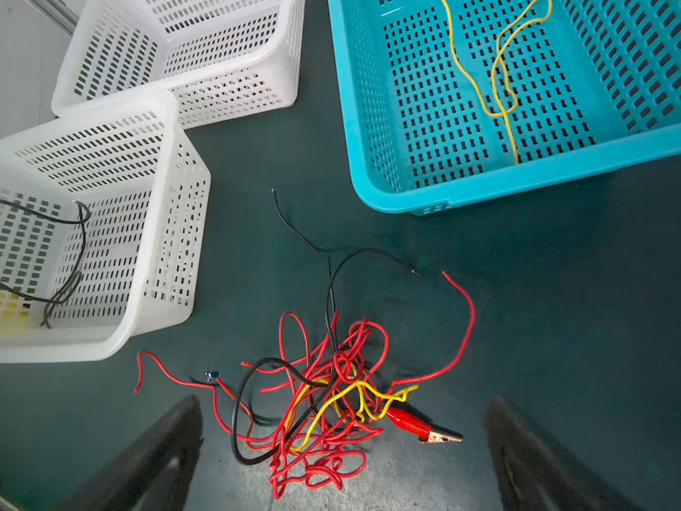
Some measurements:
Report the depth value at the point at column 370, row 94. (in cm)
It's roughly 28.2 centimetres from the lens.

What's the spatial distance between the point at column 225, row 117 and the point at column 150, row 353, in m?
I'd say 0.305 metres.

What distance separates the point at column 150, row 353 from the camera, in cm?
About 35.1 centimetres.

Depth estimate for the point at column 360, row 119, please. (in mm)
I'd say 227 millimetres.

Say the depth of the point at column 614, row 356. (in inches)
It's 8.7 inches away.

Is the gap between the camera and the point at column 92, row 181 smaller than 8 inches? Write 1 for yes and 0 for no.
0

